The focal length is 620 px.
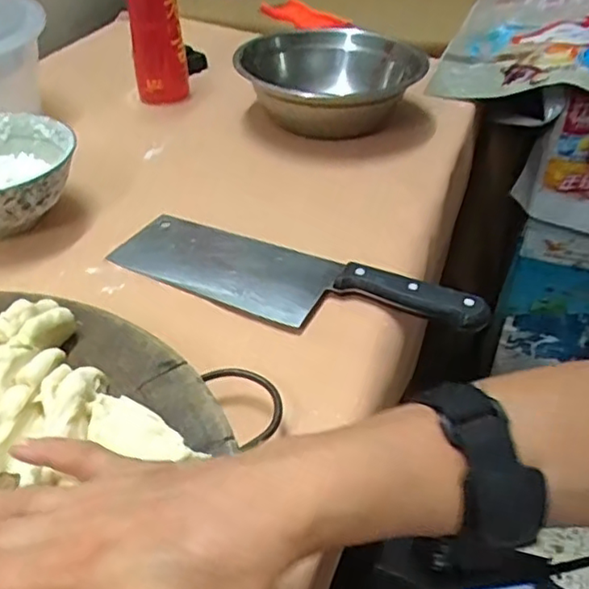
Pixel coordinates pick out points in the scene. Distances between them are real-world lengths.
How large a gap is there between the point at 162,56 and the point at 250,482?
614 millimetres

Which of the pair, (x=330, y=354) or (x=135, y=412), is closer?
(x=135, y=412)

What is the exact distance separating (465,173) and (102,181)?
1.389 feet

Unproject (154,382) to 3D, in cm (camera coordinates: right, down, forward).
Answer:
(-7.9, 4.9, 35.1)

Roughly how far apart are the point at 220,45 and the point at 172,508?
2.340 ft

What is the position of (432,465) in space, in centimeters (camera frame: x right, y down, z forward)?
(5.4, 6.7, 24.3)

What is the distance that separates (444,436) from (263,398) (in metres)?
0.162

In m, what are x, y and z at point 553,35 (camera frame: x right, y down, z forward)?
(0.339, -0.339, 0.819)

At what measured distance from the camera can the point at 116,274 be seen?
1.614 ft

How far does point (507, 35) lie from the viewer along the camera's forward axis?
2.944ft

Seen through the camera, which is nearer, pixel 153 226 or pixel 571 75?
pixel 153 226

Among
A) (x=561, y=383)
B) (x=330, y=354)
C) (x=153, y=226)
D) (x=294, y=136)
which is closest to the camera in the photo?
(x=561, y=383)

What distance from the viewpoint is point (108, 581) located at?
0.674 ft

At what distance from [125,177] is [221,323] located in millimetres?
235

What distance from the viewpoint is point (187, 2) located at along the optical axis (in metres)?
1.005

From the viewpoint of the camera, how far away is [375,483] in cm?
23.3

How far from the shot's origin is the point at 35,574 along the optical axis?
212mm

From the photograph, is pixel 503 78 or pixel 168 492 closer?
pixel 168 492

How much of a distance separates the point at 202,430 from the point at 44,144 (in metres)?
0.371

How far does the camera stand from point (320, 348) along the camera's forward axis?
0.427 metres

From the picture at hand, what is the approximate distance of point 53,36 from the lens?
3.342ft

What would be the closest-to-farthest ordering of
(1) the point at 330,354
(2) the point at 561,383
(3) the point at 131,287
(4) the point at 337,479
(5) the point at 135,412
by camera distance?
(4) the point at 337,479 < (2) the point at 561,383 < (5) the point at 135,412 < (1) the point at 330,354 < (3) the point at 131,287

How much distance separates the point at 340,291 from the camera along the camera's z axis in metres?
0.469
